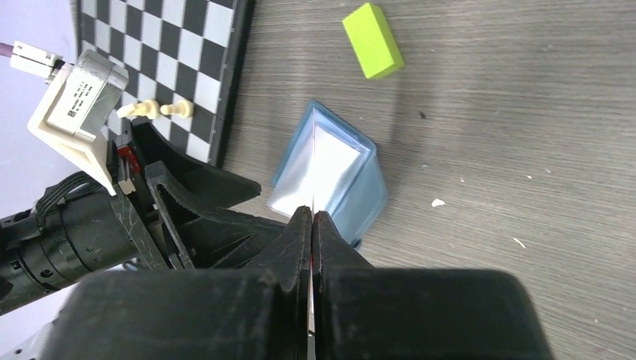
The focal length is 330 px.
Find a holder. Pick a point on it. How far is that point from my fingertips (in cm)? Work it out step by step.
Where the fingertips would meet: at (313, 218), depth ~ 14.9 cm
Holder: at (358, 184), depth ~ 28.8 cm
Ahead = object depth - fingertip depth = 28.8 - 14.9 = 13.9 cm
Right of the fingertips ~ 3.8 cm
Down from the fingertips ~ -1.4 cm
Distance = sqrt(ahead**2 + right**2 + down**2) = sqrt(13.9**2 + 3.8**2 + (-1.4)**2) = 14.5 cm
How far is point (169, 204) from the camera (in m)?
0.193
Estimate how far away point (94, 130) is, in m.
0.174
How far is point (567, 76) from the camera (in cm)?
20.6
